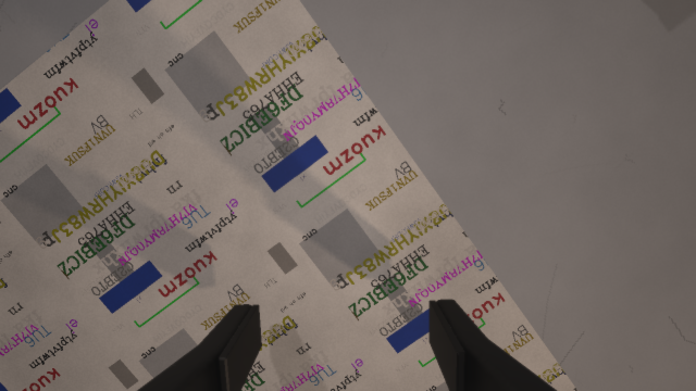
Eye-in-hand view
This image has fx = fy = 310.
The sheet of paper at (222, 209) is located 7 centimeters from the end effector's fingertips.
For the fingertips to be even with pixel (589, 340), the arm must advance 2 centimeters.
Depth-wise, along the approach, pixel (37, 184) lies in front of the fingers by 2 centimeters.
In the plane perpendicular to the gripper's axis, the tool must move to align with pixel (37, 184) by 13 centimeters left and 5 centimeters up.
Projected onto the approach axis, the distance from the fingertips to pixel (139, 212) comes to 2 centimeters.
